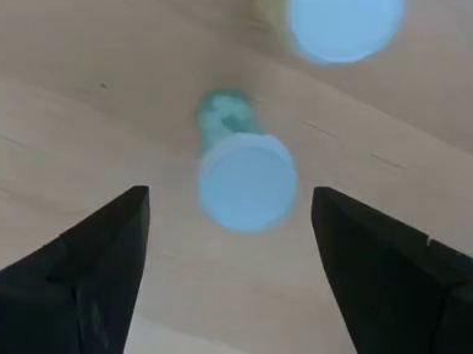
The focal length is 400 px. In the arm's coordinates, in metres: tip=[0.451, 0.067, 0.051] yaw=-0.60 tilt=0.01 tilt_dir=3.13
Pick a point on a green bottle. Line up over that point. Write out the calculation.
Green bottle: pixel (241, 164)
Going straight down, the gripper lands at: (240, 197)
Offset right in the image ≈ -0.001 m
Offset up in the image ≈ 0.012 m
Image right, in the arm's axes = (cos(yaw), sin(yaw)) = (cos(-0.60), sin(-0.60)) = (0.825, -0.565)
Image up, in the arm's axes = (-sin(yaw), cos(yaw)) = (0.565, 0.825)
Move = offset right × image right + offset up × image up = -0.001 × (0.825, -0.565) + 0.012 × (0.565, 0.825) = (0.006, 0.010) m
Goal = tip + move = (0.451, 0.067) + (0.006, 0.010) = (0.457, 0.077) m
Distance to move = √(0.006² + 0.010²) = 0.012 m
Lined up before moving (within 0.02 m)? 0.012 < 0.02, so yes
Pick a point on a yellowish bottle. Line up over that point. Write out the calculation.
Yellowish bottle: pixel (336, 4)
Going straight down, the gripper lands at: (240, 197)
Offset right in the image ≈ 0.018 m
Offset up in the image ≈ 0.051 m
Image right, in the arm's axes = (cos(yaw), sin(yaw)) = (cos(-0.60), sin(-0.60)) = (0.825, -0.565)
Image up, in the arm's axes = (-sin(yaw), cos(yaw)) = (0.565, 0.825)
Move = offset right × image right + offset up × image up = 0.018 × (0.825, -0.565) + 0.051 × (0.565, 0.825) = (0.044, 0.032) m
Goal = tip + move = (0.451, 0.067) + (0.044, 0.032) = (0.495, 0.099) m
Distance to move = √(0.044² + 0.032²) = 0.054 m
Lined up before moving (within 0.02 m)? 0.054 ≥ 0.02, so no
